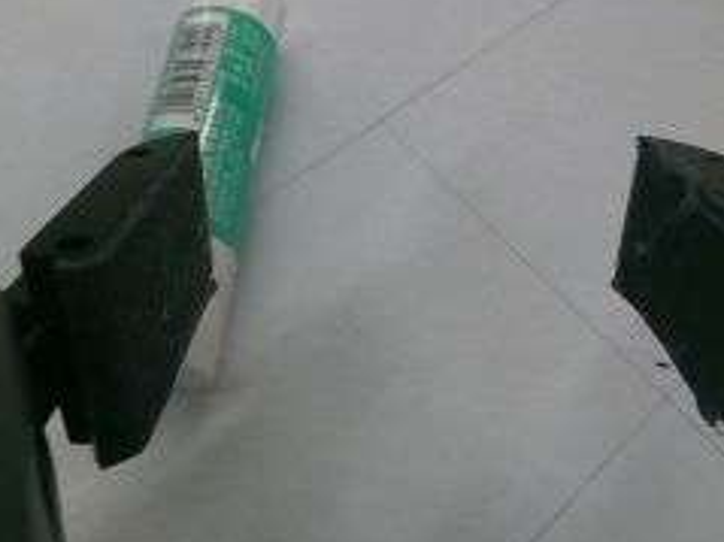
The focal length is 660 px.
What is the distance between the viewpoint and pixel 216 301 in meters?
0.126

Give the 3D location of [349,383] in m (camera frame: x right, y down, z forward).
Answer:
(-0.002, 0.023, 0.139)

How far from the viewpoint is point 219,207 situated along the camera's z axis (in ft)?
0.431

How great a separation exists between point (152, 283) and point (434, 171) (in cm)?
9.0

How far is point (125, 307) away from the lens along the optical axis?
8.0cm

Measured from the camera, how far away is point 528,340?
0.144 meters

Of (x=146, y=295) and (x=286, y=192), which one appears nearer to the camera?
(x=146, y=295)

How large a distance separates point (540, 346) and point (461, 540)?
43mm

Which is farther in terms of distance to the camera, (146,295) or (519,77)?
(519,77)

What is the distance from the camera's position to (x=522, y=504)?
0.427 feet

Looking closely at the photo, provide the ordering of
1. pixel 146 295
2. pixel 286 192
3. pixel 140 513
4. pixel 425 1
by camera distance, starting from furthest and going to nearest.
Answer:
1. pixel 425 1
2. pixel 286 192
3. pixel 140 513
4. pixel 146 295

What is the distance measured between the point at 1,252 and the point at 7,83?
0.160ft

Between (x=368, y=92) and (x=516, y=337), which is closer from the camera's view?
(x=516, y=337)

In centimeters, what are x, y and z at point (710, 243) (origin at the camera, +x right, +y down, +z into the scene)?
(4.6, -0.4, 8.5)

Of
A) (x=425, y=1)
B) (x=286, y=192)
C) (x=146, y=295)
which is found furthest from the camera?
(x=425, y=1)

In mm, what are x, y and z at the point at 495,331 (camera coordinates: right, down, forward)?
(29, 13, 144)

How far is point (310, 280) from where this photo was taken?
0.148 m

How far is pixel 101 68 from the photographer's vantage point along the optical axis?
0.170m

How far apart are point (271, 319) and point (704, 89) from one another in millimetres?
131

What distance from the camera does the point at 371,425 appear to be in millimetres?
135

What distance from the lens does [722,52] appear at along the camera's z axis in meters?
0.180

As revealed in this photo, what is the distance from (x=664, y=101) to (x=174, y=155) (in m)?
0.135
